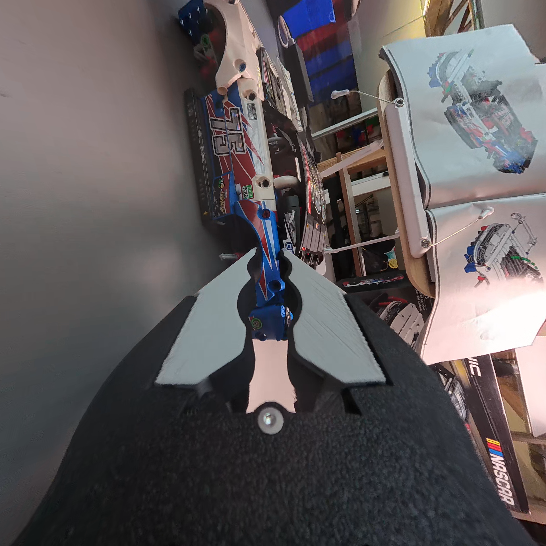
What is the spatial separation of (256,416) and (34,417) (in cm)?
7.8

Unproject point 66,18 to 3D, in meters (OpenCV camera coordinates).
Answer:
(-0.092, -0.113, 0.102)

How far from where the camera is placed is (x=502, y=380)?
45.3 cm

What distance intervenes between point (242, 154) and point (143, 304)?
0.110 meters

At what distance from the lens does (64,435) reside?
3.15 inches

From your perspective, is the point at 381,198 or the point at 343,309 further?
the point at 381,198

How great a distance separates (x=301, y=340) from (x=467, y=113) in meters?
0.415

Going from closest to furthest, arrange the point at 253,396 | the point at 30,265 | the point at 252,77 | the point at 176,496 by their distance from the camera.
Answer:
1. the point at 176,496
2. the point at 30,265
3. the point at 252,77
4. the point at 253,396

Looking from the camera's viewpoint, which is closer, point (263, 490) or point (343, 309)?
point (263, 490)

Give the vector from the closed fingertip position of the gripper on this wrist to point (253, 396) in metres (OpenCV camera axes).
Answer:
(-0.016, 0.114, 0.032)

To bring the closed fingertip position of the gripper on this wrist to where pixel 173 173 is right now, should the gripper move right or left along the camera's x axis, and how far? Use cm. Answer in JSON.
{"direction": "left", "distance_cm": 6.3}

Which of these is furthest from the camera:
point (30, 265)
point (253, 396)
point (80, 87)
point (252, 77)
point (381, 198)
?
point (381, 198)

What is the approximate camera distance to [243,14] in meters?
0.159

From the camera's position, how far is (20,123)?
8.3cm

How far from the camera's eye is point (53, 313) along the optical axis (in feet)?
0.271

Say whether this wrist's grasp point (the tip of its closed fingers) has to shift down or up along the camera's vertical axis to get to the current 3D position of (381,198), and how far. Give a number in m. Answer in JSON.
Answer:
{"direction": "up", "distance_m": 1.175}

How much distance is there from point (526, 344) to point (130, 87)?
0.590 m

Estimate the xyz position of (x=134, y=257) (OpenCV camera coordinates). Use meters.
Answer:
(-0.069, -0.008, 0.113)

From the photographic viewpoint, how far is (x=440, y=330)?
1.092 feet

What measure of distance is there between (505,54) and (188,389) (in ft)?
1.780

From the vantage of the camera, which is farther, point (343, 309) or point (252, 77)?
point (252, 77)

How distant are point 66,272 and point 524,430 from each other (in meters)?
0.689

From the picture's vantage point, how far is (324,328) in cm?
8.0

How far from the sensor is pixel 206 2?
0.501 feet

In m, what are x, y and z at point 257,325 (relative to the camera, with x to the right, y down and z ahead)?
(-0.010, 0.035, 0.151)

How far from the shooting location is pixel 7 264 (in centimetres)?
7.4

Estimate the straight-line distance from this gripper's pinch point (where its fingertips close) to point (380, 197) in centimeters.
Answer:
408.2
